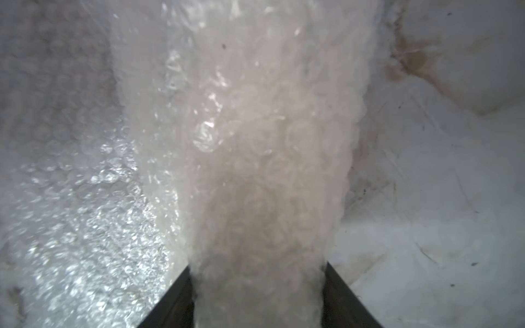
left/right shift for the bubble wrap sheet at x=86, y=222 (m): left 0.13
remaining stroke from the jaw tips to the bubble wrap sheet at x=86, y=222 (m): 0.04
